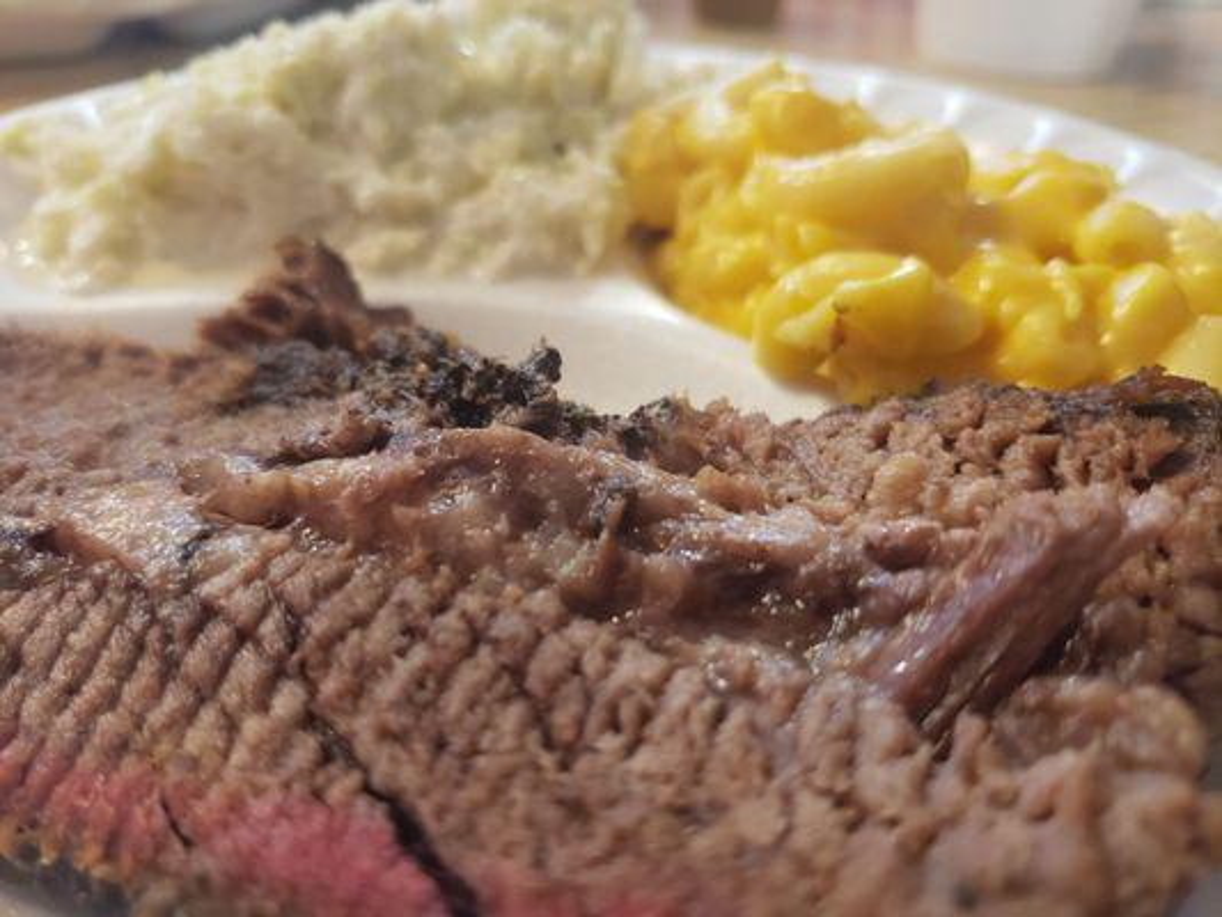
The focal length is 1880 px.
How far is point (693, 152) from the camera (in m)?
0.322
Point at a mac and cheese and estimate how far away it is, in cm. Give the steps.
Pixel: (911, 248)
Opposite edges: (627, 175), (1218, 322)
Size in pixels = sqrt((1218 - 627)^2 + (322 - 175)^2) = 609 px
True size: about 9.5 cm
Depth = focal length * true size / size in pixels = 1880 * 9.5 / 609 = 29.3 cm
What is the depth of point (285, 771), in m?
0.208
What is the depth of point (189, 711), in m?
0.212
